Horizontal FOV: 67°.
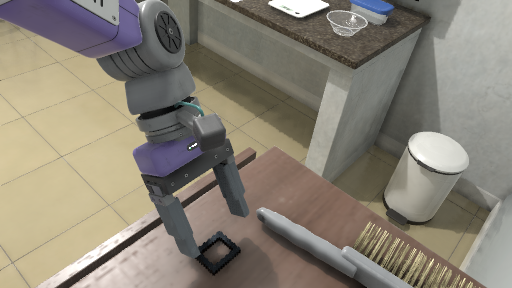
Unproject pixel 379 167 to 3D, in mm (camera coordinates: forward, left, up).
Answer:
(2056, -655, -125)

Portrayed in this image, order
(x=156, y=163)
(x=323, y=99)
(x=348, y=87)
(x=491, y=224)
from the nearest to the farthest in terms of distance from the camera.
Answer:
(x=156, y=163) → (x=348, y=87) → (x=323, y=99) → (x=491, y=224)

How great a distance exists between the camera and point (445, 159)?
5.143 ft

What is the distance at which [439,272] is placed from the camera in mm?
461

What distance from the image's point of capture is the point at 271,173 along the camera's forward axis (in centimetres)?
60.5

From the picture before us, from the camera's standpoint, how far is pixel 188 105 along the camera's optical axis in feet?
1.175

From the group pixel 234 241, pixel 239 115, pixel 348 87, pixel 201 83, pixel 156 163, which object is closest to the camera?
pixel 156 163

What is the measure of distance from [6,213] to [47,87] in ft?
3.031

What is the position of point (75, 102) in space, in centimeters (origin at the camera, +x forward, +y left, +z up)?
(218.6, 101.9, 23.4)

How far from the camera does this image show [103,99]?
2234 millimetres

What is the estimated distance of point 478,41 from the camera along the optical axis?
160.4 centimetres

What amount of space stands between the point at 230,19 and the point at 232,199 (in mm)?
2233

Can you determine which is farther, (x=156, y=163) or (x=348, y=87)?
(x=348, y=87)

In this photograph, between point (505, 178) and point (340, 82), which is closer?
point (340, 82)

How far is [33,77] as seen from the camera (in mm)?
2320

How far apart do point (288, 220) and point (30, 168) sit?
66.31 inches

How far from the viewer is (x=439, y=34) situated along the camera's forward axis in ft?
5.562

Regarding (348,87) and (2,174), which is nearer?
(348,87)

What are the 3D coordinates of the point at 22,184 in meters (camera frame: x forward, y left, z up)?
(1.720, 1.037, -0.180)

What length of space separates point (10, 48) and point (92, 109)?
35.26 inches

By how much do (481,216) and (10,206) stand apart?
2138 millimetres

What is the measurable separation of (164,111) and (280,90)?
2151 mm

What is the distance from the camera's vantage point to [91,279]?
447mm
